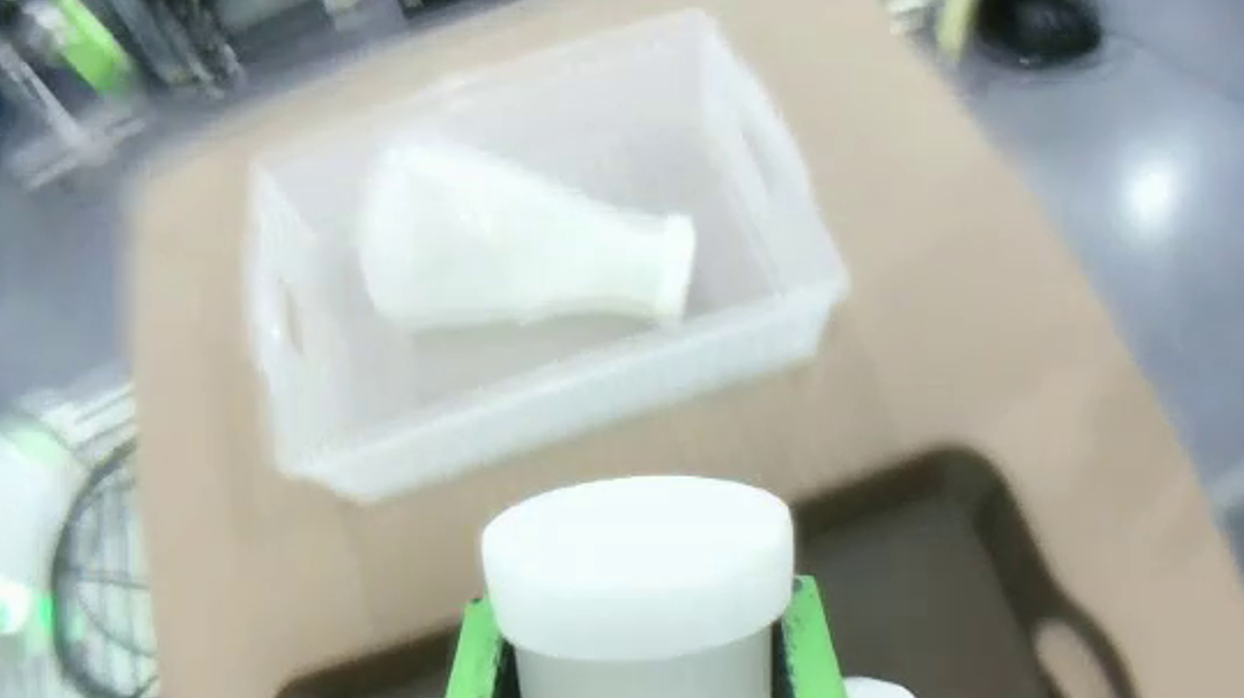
How far from the camera would you say the frosted white conical flask seen at (x=639, y=592) is? Give it in metres. Digits only.
0.112
is the frosted-white conical flask seen at (x=470, y=236) over 0.04m wide
yes
The frosted-white conical flask seen at (x=470, y=236) — real length? Give it in metres. Digits only.
0.173
